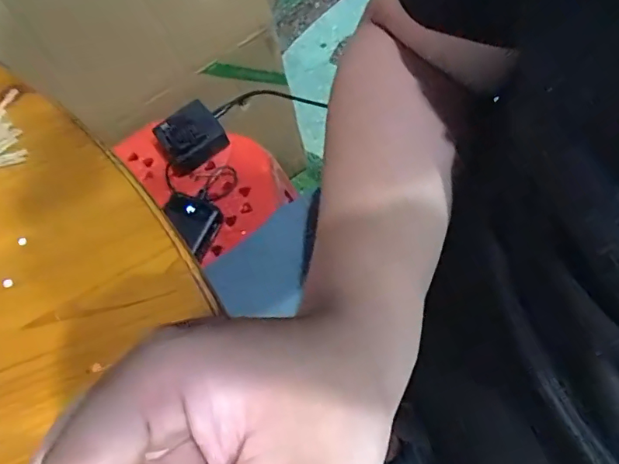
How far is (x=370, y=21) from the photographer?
1.098ft

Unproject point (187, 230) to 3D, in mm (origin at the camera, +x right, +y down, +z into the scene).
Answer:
(-150, -2, 610)

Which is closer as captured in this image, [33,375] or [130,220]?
[33,375]

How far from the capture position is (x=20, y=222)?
12.95 inches

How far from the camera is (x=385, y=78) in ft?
1.015

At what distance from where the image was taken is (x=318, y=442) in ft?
0.519

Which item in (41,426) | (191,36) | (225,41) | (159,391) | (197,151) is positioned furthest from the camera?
(225,41)

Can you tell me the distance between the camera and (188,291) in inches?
11.83

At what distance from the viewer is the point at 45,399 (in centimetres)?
28.3

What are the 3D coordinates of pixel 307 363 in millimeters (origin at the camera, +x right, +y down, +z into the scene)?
(-1, 46, 174)

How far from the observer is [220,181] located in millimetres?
652

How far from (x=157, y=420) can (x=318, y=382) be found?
53 millimetres

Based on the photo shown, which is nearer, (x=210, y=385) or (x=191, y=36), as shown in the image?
(x=210, y=385)

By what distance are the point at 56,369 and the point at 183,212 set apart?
1.129ft

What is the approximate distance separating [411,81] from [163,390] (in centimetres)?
23.3

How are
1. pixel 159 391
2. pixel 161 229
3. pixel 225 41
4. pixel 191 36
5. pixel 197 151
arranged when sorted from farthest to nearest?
pixel 225 41
pixel 191 36
pixel 197 151
pixel 161 229
pixel 159 391

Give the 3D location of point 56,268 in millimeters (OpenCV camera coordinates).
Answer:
(-162, 23, 317)

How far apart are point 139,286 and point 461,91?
8.98 inches

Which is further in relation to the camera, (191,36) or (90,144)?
(191,36)

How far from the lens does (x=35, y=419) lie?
0.913 ft

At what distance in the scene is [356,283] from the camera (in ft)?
0.748

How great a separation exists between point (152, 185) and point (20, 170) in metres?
0.329
